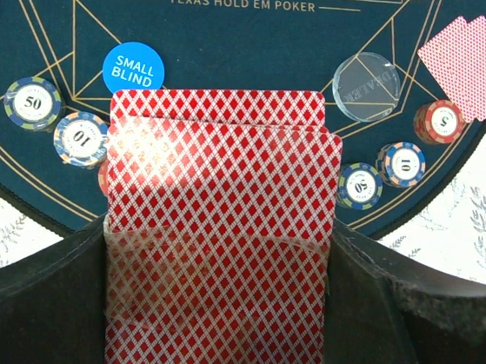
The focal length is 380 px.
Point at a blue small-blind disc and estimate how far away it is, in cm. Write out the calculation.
Pixel: (133, 67)
Opposite edges: (102, 69), (163, 63)
Apparent size = √((163 - 102)² + (69 - 63)²) = 61 px
Physical size ≈ 4.9 cm
Depth = focal length × physical size / apparent size = 380 × 4.9 / 61 = 30.5 cm
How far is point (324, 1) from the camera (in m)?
0.343
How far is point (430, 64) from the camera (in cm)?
35.8
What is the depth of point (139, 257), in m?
0.105
